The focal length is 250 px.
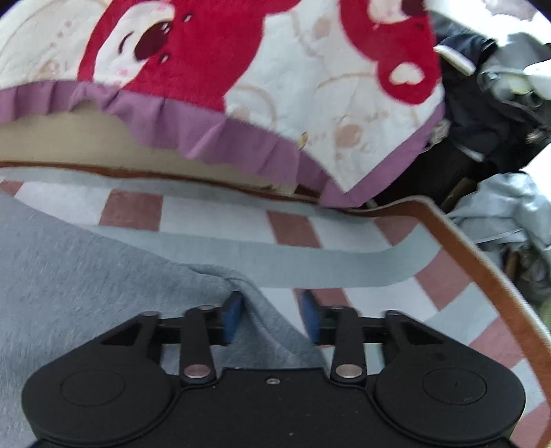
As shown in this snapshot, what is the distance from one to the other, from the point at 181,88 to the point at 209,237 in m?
0.151

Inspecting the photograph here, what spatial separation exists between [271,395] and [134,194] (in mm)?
283

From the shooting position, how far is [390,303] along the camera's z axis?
28.7cm

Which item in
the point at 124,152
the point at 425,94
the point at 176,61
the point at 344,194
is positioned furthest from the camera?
the point at 344,194

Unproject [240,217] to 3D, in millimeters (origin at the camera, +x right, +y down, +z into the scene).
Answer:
(-35, -26, 306)

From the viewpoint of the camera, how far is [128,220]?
0.238m

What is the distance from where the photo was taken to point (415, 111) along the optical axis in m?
0.238

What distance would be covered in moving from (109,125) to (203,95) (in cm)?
15.2

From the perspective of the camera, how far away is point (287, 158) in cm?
25.2

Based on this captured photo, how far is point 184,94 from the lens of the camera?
0.186 meters

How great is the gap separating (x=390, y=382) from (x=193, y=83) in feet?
0.770

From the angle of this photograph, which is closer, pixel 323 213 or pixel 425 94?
pixel 425 94

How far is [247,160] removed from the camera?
0.766 feet

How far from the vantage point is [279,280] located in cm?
25.5

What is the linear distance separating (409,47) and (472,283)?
0.953 feet

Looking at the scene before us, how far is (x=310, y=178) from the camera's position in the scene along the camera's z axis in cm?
36.3

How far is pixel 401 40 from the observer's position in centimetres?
19.9

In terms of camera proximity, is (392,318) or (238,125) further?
(238,125)

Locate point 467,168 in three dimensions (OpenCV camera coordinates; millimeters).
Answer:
(278, -100, 275)

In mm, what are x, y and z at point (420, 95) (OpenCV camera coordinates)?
(172, -164, 225)

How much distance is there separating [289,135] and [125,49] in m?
0.194

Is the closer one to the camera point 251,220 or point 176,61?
point 176,61

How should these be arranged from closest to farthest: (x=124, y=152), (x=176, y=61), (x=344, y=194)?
(x=176, y=61)
(x=124, y=152)
(x=344, y=194)
